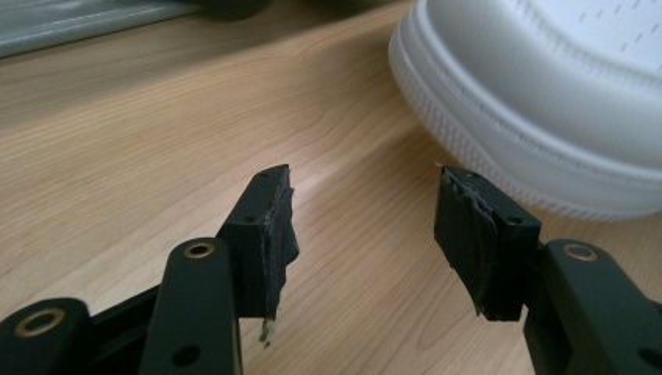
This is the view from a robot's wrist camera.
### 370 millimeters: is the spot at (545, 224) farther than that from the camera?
no

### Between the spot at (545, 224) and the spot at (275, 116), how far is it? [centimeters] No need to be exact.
Close to 19 centimeters.

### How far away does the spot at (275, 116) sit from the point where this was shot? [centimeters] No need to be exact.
I'd say 20 centimeters.

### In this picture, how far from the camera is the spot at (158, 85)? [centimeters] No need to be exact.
Depth: 19 centimeters.

